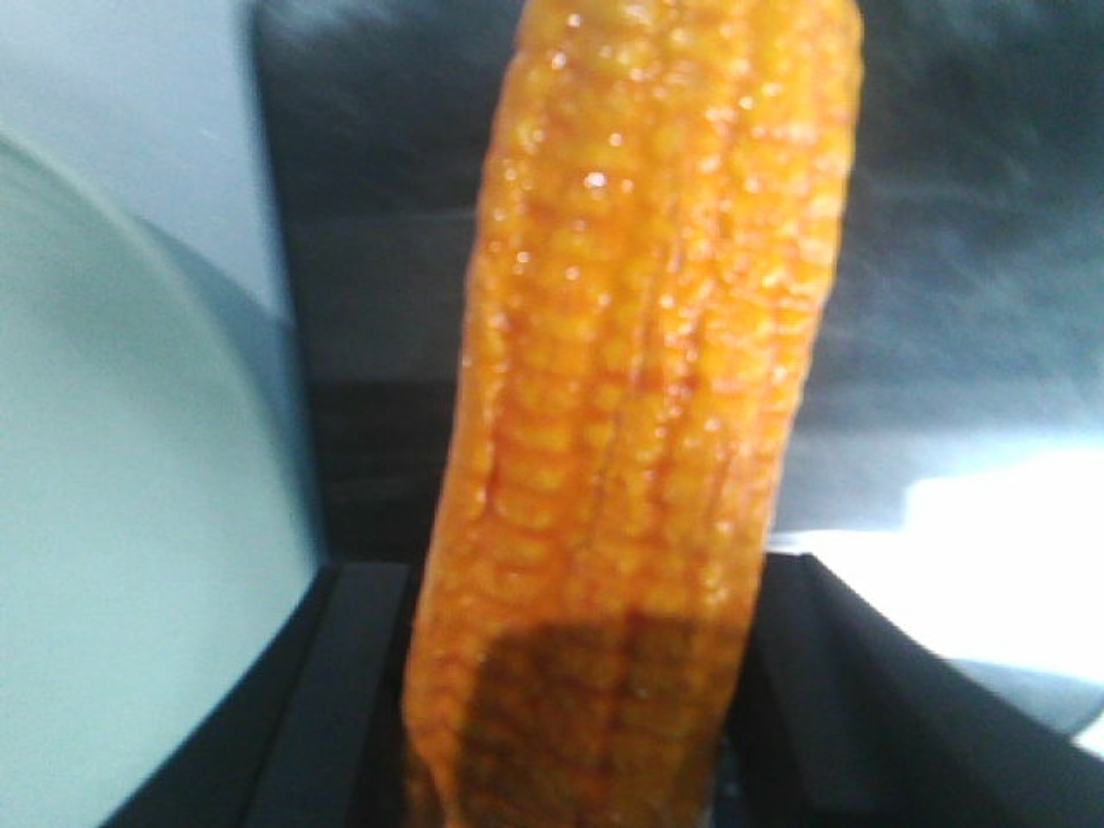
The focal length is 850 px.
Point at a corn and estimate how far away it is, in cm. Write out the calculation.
Position in the image: (668, 163)
Opposite edges: (461, 387), (786, 437)
Span in pixels = √((786 - 461)² + (437 - 387)²) = 329 px
Real span ≈ 3.5 cm
Depth = focal length × real span / span in pixels = 850 × 3.5 / 329 = 9.0 cm
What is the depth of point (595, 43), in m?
0.085
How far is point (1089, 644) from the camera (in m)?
0.155
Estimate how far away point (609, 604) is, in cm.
8.6
